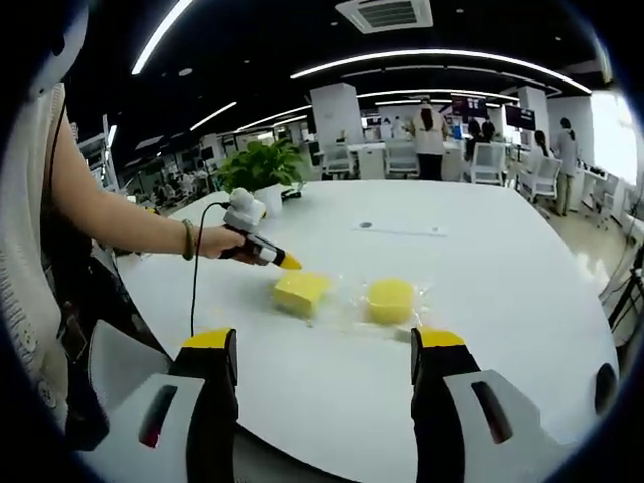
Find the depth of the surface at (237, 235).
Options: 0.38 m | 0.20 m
0.38 m
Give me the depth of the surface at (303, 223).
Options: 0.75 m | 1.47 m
0.75 m
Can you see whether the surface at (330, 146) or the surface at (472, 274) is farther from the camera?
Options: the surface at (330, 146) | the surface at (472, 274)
the surface at (330, 146)
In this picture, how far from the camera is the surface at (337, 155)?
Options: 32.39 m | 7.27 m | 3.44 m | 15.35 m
3.44 m
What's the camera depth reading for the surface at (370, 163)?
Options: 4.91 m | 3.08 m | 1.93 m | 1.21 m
3.08 m
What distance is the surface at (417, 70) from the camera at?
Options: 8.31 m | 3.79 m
3.79 m
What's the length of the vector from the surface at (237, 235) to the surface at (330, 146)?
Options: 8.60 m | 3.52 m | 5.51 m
3.52 m
